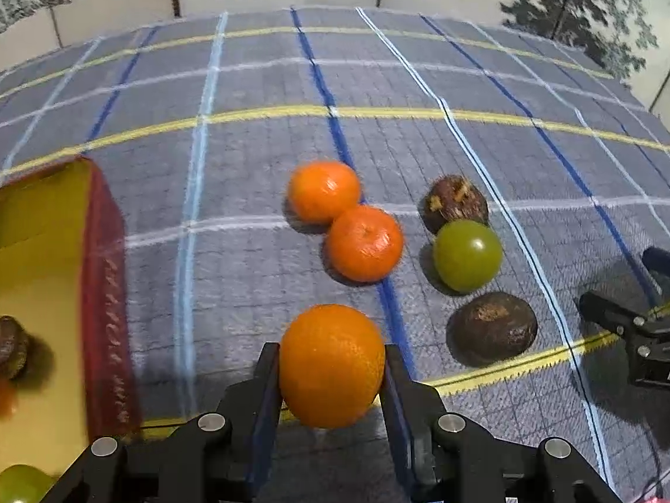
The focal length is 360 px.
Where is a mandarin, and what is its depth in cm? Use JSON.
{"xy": [331, 366], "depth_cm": 9.5}
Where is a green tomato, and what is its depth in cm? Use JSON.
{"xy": [466, 254], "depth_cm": 16.6}
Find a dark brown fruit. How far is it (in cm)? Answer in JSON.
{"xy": [456, 206], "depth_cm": 19.4}
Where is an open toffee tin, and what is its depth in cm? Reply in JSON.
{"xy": [105, 285], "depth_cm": 14.3}
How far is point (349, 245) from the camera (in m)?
0.17
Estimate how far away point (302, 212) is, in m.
0.19
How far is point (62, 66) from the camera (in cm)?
35.2
